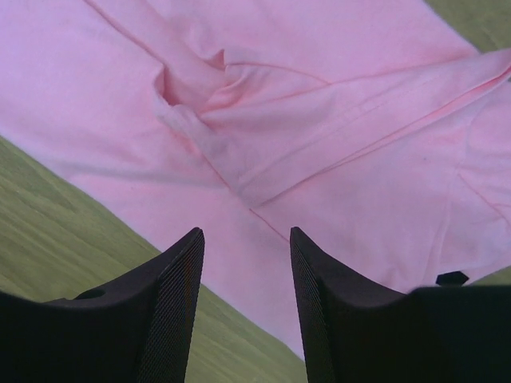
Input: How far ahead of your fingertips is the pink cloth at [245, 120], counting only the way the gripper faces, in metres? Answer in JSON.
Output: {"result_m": 0.082}
